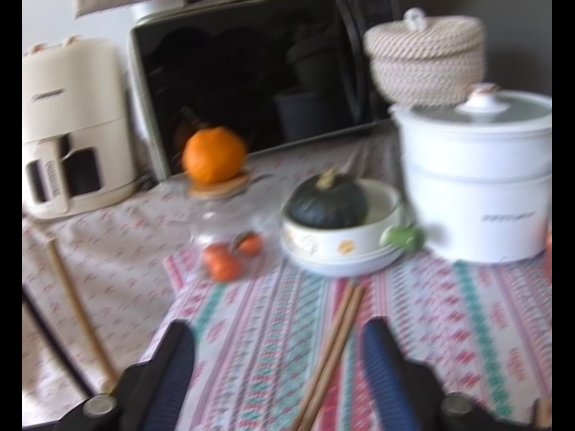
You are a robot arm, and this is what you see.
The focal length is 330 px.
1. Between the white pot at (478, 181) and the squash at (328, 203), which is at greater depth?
the squash
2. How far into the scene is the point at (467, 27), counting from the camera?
16.8 in
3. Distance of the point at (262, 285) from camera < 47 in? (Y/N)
Y
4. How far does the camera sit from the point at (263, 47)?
23.4 in
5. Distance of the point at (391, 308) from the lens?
16.9 in
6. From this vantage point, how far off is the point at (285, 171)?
27.8 in
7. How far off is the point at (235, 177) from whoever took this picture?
20.8 in
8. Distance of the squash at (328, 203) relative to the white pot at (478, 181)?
7.1 in
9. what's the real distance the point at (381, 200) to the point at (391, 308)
6.1 in
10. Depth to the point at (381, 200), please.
20.4 in
